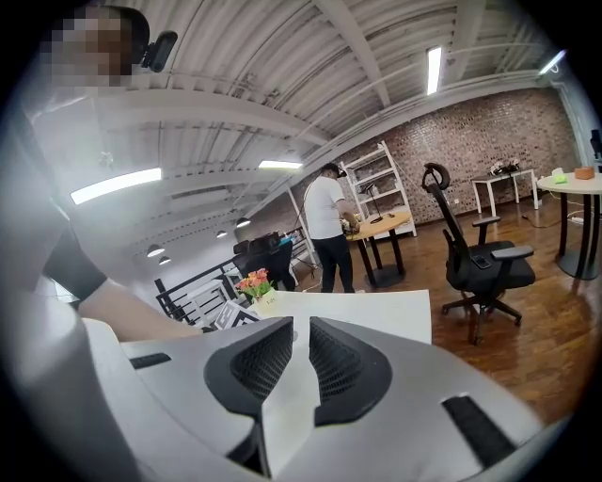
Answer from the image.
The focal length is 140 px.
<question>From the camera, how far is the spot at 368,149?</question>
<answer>Approximately 295.6 cm.</answer>
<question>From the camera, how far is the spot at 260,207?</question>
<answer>Approximately 471.7 cm.</answer>
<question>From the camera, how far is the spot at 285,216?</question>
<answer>Approximately 460.3 cm.</answer>
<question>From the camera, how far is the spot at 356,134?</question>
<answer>Approximately 289.9 cm.</answer>
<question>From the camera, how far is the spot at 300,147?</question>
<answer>Approximately 327.9 cm.</answer>
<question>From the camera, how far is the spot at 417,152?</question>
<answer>Approximately 233.2 cm.</answer>
